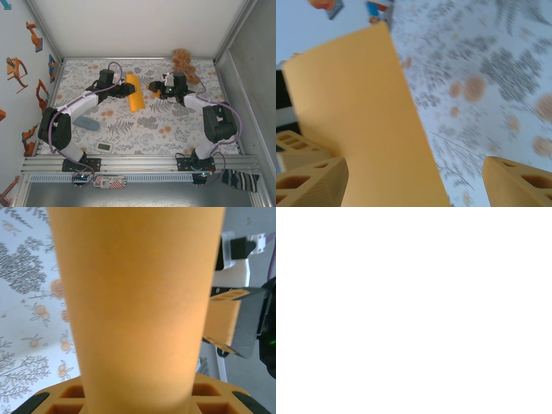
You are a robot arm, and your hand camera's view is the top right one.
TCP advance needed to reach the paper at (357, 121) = 4.9cm
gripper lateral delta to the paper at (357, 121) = 4.7cm left
